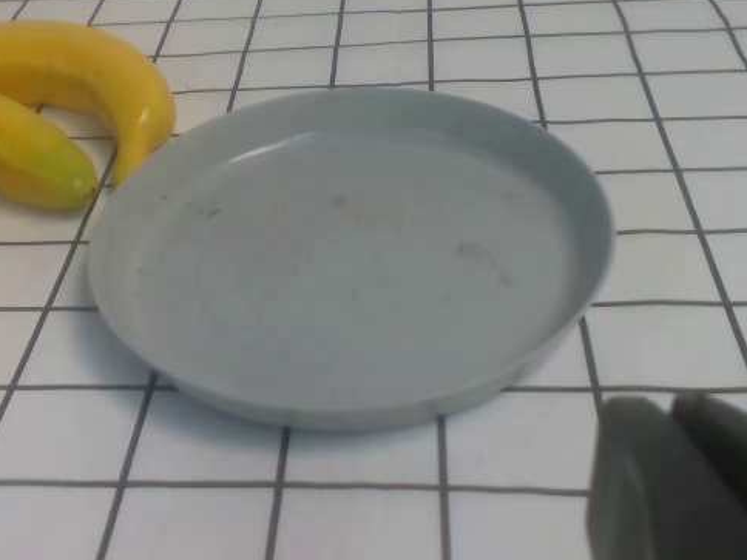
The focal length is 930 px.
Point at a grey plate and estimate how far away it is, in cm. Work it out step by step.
Location: (344, 261)
Endpoints: (90, 259), (611, 259)
Size in pixels = 611 − 90 = 521 px
Real size ≈ 18.4 cm
Depth = focal length × real size ÷ size in pixels = 930 × 18.4 ÷ 521 = 32.8 cm
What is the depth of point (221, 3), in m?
0.54
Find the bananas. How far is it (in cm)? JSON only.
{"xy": [22, 59], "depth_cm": 43.4}
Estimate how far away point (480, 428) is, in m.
0.29
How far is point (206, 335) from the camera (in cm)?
32.9
